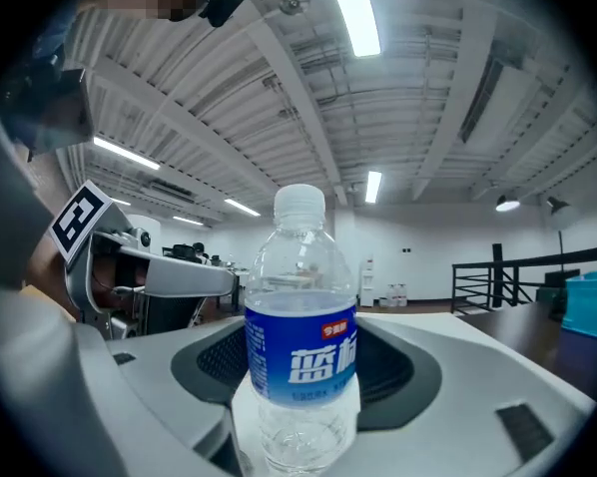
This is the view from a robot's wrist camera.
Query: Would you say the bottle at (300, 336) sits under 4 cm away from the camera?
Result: No.
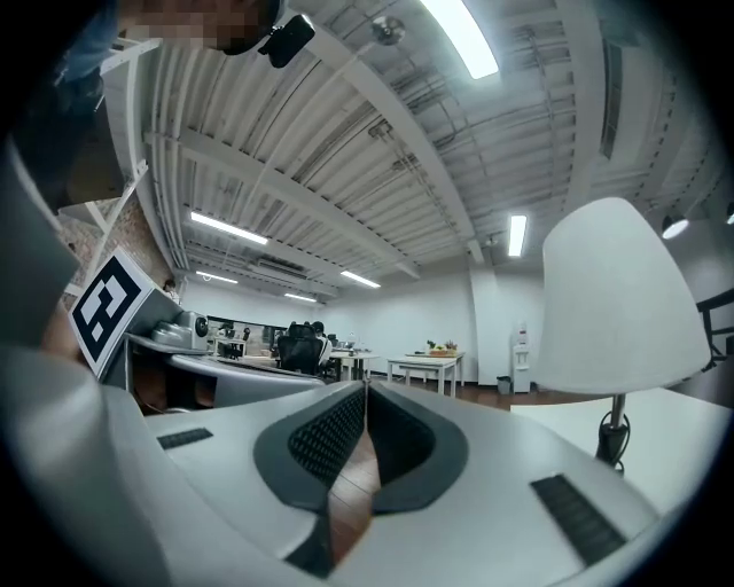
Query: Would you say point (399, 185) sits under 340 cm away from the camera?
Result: Yes.
